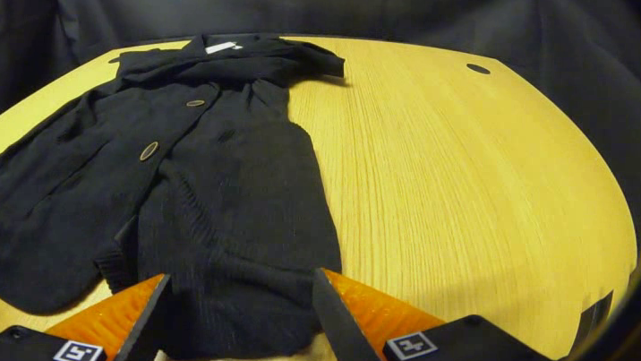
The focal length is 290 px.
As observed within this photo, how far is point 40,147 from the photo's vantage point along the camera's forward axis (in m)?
0.218

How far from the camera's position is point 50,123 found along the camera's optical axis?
0.833 feet

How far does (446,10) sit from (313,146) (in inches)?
32.07

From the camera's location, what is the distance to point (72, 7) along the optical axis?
0.593 meters

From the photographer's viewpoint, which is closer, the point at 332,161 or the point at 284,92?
the point at 332,161

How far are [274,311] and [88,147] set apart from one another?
10.34 inches

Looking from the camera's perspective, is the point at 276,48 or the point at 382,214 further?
the point at 276,48

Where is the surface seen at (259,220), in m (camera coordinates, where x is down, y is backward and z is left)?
(0.030, -0.189, 0.039)

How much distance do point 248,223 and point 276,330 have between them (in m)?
0.082

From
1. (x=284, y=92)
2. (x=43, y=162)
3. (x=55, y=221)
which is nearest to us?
(x=55, y=221)

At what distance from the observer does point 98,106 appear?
306 millimetres

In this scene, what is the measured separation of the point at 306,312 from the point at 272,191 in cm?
10.1

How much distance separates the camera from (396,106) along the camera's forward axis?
354mm

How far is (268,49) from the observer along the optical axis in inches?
14.99

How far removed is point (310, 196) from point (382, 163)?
3.40 inches

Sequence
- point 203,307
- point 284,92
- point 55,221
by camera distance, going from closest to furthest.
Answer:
point 203,307 < point 55,221 < point 284,92

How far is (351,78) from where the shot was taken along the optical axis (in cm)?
42.5

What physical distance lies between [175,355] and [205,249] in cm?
7.5

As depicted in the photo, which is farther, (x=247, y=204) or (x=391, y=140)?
(x=391, y=140)

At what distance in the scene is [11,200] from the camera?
16.1 centimetres

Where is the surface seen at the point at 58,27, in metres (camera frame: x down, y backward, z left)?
(-0.665, -0.610, 0.886)

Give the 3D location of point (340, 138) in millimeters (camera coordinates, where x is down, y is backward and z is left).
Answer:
(-47, -289, -21)

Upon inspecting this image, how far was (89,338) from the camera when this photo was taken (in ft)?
0.210
